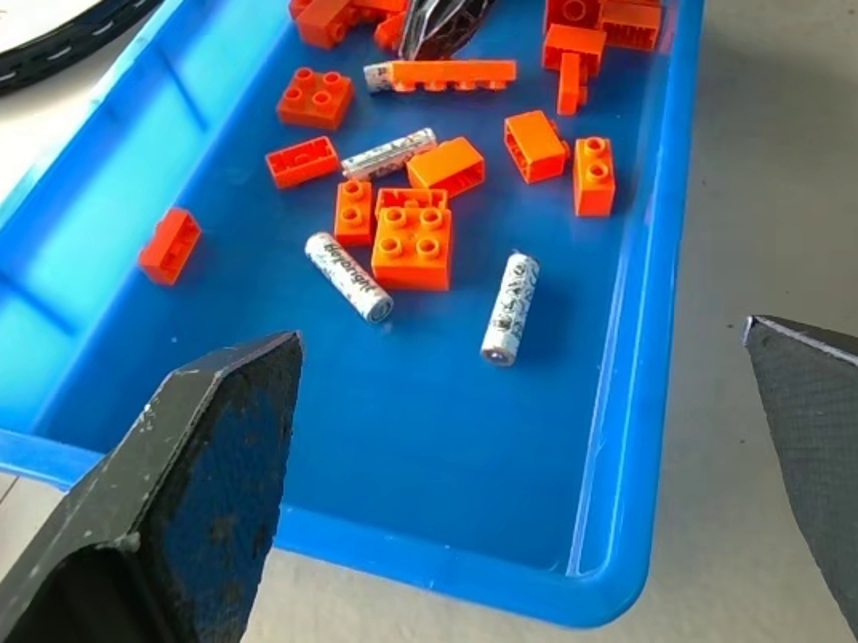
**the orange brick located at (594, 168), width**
Best guess: 1.6 centimetres.

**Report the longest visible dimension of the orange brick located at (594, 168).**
It's about 3.3 centimetres long.

